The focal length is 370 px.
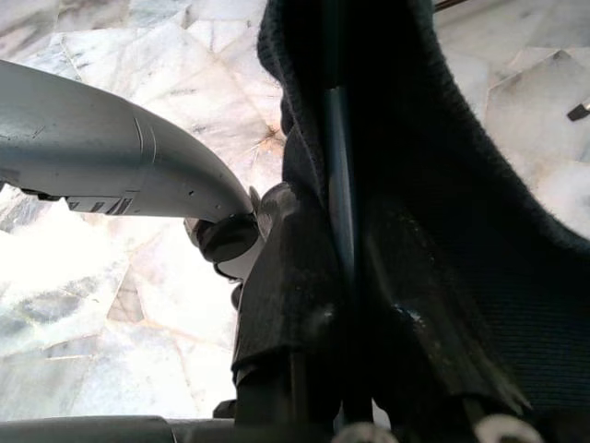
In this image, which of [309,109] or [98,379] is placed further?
[98,379]

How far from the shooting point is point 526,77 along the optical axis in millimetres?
891

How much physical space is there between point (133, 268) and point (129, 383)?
0.246 m

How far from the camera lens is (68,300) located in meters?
0.854

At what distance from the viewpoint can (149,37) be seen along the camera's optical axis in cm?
108.9

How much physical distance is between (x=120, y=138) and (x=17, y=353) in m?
0.850

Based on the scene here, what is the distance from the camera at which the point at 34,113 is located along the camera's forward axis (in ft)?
0.712

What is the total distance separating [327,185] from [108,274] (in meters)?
0.910

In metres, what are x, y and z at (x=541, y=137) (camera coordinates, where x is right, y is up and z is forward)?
(0.579, 0.186, 0.859)

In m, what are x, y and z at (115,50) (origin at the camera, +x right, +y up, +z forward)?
(-0.531, 0.496, 1.094)

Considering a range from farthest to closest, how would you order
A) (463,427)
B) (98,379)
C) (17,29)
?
(17,29)
(98,379)
(463,427)

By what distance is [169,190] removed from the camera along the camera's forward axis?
302mm

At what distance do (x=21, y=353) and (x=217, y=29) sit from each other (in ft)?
3.164

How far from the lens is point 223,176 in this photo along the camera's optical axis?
0.355m

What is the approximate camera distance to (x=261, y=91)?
3.180 feet

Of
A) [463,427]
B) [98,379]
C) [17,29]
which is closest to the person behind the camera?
[463,427]

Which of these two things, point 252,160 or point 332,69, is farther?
point 252,160

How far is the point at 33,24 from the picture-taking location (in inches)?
46.65

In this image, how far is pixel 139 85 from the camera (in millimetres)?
1037

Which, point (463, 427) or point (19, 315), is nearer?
point (463, 427)

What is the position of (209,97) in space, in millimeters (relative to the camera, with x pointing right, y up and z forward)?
(-226, 321, 988)

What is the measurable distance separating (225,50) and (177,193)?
854 millimetres

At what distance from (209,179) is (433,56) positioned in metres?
0.289
